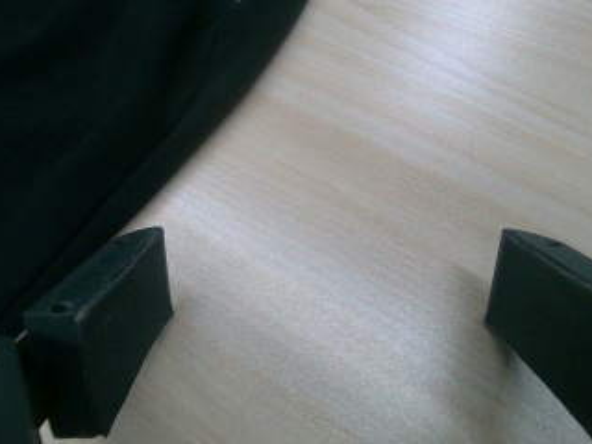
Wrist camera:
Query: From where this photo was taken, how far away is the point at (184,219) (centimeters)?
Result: 12.2
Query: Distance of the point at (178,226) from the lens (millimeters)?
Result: 121
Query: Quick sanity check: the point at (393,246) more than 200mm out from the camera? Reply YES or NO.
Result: NO
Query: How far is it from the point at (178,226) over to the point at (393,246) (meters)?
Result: 0.064
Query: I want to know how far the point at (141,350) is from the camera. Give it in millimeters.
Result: 76
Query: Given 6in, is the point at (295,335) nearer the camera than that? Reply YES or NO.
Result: YES
